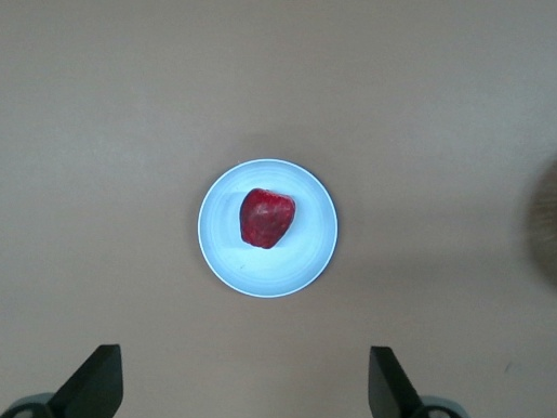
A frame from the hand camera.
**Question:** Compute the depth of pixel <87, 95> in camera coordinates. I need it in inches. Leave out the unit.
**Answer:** 23.7

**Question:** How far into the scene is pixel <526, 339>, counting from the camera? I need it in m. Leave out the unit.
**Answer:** 0.646

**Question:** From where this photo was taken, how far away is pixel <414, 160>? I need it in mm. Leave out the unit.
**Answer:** 621

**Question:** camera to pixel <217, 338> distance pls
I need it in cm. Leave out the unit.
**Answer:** 63.6

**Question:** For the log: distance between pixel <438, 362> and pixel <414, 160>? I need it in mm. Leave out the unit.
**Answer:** 312

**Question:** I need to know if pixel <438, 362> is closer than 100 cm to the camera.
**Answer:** yes

